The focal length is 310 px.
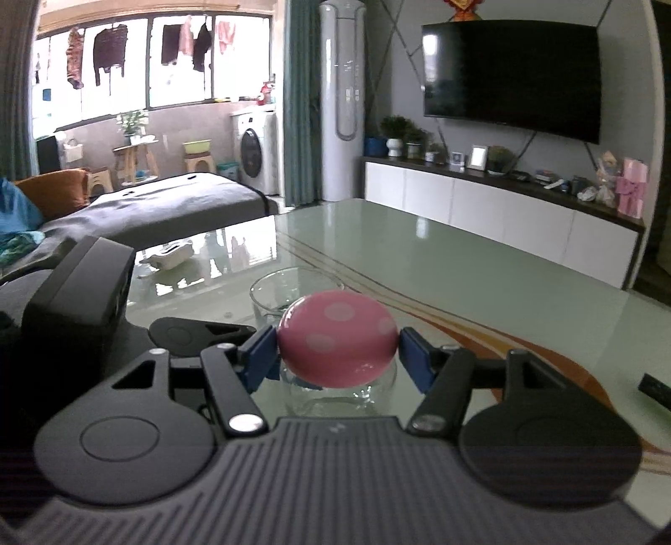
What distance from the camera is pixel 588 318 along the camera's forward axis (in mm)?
354

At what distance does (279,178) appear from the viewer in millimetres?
2377

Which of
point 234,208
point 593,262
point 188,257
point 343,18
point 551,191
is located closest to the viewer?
point 188,257

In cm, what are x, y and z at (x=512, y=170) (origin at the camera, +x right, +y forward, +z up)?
(111.1, 170.5, 58.2)

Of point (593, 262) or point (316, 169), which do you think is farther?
point (316, 169)

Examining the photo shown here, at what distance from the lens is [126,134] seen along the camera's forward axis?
7.163ft

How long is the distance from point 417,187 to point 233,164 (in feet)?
6.437

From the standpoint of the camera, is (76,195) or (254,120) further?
(254,120)

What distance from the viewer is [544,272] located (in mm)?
498

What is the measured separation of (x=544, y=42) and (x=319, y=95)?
1.627 metres

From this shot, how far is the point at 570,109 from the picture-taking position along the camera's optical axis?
3.894 ft

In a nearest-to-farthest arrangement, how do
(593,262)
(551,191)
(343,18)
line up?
(593,262), (551,191), (343,18)

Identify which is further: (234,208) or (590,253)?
(590,253)

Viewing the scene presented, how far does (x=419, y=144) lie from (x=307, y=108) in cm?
86.2

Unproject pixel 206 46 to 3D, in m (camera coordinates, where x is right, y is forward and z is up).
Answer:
(-1.337, 2.384, 2.185)

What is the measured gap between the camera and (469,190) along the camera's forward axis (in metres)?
1.647

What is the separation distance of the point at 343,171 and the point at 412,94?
0.790 metres

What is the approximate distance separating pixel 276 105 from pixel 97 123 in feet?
5.862

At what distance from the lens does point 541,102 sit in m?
1.300

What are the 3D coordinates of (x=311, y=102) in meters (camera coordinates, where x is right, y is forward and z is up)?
(-0.201, 2.081, 1.179)

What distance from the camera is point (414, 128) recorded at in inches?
82.12

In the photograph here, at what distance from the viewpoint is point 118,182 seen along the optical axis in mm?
2327

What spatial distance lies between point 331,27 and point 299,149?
97.2 centimetres
